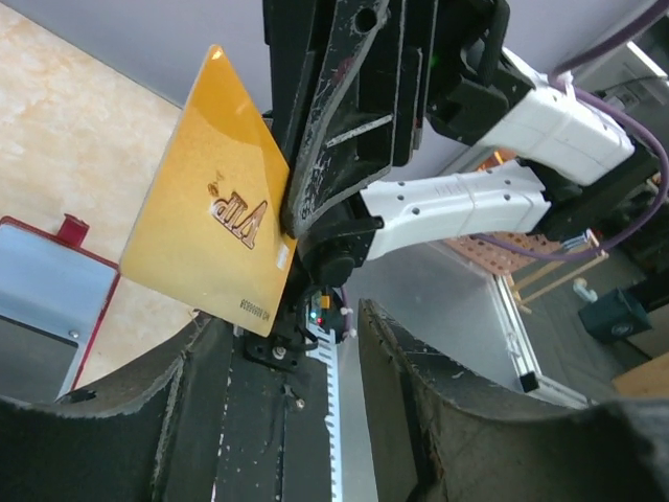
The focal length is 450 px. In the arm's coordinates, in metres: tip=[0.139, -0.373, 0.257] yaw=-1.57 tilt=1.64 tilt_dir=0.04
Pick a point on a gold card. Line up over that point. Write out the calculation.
Gold card: at (207, 253)
Going straight down, the gripper lands at: (103, 501)
Gap right in the picture ≈ -0.039 m, after correcting for the viewing angle (in raw pixels, the point is right of the landing spot)
Gap up in the picture ≈ -0.014 m, after correcting for the viewing angle (in raw pixels, the point is above the landing spot)
Picture right, in the arm's axes = (cos(yaw), sin(yaw)) = (cos(-1.57), sin(-1.57)) = (0.001, -1.000)
Picture up, in the arm's axes = (-sin(yaw), cos(yaw)) = (1.000, 0.001)
Move = gap right × picture right + gap up × picture up = -0.039 × (0.001, -1.000) + (-0.014) × (1.000, 0.001) = (-0.014, 0.039) m
Goal = tip + move = (0.139, -0.373) + (-0.014, 0.039) = (0.125, -0.334) m
Distance to move = √((-0.014)² + 0.039²) = 0.041 m
Lined up already (within 0.02 m)? 0.041 ≥ 0.02, so no
